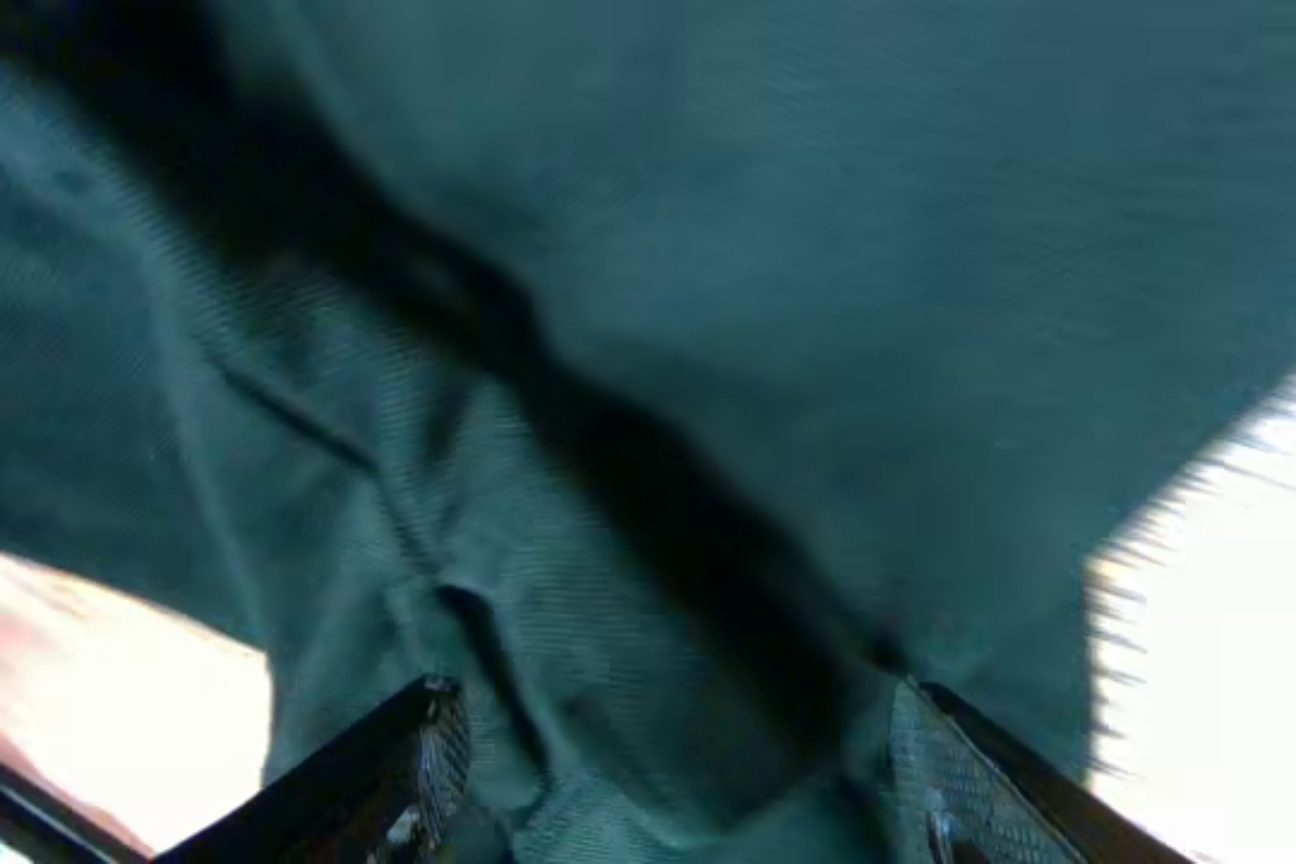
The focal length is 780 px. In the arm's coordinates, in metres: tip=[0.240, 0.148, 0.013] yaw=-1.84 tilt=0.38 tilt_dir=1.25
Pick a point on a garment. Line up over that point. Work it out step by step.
Garment: pixel (944, 243)
Where the gripper would land: (689, 694)
Gap right in the picture ≈ 0.021 m
Gap up in the picture ≈ 0.055 m
Picture right, in the arm's axes = (cos(yaw), sin(yaw)) = (cos(-1.84), sin(-1.84)) = (-0.266, -0.964)
Picture up, in the arm's axes = (-sin(yaw), cos(yaw)) = (0.964, -0.266)
Move = gap right · picture right + gap up · picture up = 0.021 · (-0.266, -0.964) + 0.055 · (0.964, -0.266) = (0.047, -0.035) m
New position = tip + move = (0.240, 0.148) + (0.047, -0.035) = (0.287, 0.113) m
Distance to move = √(0.047² + (-0.035)²) = 0.059 m
Lined up to begin with (within 0.02 m)? 0.059 ≥ 0.02, so no
